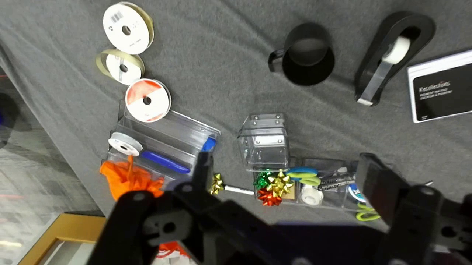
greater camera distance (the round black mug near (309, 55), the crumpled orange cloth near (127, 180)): the crumpled orange cloth
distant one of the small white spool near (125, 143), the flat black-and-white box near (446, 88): the small white spool
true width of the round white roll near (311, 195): 0.06 metres
